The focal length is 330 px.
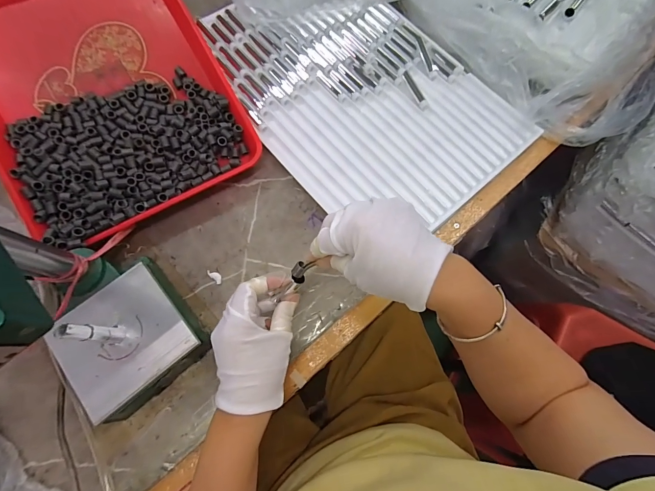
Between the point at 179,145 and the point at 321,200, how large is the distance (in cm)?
20.8

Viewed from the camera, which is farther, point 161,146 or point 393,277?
point 161,146

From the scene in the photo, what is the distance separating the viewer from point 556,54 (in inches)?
17.88

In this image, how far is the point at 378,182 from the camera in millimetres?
451

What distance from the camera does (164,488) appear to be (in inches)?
13.71

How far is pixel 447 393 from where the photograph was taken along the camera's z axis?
490 millimetres

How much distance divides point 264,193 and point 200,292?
15.9cm

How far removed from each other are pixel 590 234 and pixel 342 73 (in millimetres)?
553

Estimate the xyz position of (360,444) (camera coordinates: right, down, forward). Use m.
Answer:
(0.042, 0.246, 0.407)

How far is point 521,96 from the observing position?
45.4cm

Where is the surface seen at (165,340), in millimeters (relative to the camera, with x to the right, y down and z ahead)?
(-173, 102, 363)

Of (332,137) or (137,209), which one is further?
(332,137)

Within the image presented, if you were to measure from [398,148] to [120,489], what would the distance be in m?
0.517

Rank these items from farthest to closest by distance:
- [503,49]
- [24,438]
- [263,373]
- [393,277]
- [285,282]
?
[503,49] → [24,438] → [285,282] → [263,373] → [393,277]

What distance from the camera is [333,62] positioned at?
0.512m

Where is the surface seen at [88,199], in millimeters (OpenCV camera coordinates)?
(-299, -58, 431)

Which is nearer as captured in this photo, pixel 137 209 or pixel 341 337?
pixel 341 337

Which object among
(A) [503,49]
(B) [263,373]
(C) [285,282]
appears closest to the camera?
(B) [263,373]

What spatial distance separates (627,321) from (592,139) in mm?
389

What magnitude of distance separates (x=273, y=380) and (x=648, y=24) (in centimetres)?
74.4

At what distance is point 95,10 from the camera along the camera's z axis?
0.512 metres

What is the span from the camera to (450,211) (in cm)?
44.1

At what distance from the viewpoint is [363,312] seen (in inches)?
15.63
